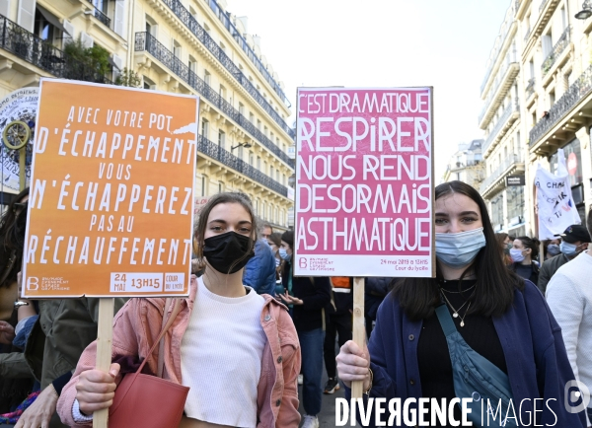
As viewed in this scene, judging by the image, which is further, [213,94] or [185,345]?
[213,94]

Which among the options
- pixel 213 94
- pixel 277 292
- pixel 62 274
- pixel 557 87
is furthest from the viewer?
pixel 213 94

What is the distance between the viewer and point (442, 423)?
1.91m

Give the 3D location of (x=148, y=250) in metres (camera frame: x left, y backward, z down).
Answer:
(0.65, -1.97, 0.16)

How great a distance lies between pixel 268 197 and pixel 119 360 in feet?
128

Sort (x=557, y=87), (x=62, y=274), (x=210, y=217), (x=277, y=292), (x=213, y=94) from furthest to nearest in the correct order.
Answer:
(x=213, y=94), (x=557, y=87), (x=277, y=292), (x=210, y=217), (x=62, y=274)

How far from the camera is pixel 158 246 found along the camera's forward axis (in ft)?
6.55

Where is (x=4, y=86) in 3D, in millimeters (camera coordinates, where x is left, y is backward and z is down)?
(9117, -14109, -3995)

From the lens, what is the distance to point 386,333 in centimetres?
218

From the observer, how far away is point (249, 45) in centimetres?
3875

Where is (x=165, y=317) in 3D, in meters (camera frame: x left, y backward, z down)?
(0.58, -2.01, 0.46)

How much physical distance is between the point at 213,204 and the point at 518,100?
115ft

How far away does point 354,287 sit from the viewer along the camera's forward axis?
1947mm

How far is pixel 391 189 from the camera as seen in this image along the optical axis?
207 centimetres

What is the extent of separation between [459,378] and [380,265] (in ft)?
1.89

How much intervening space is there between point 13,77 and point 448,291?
16.3 metres

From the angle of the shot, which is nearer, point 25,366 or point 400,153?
point 400,153

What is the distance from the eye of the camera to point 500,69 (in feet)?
127

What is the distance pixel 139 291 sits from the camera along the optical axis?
6.32 feet

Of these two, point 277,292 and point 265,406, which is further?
point 277,292

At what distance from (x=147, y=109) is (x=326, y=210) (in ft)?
3.08

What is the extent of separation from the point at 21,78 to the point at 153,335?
16.0 metres

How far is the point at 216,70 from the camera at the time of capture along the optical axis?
3011 centimetres
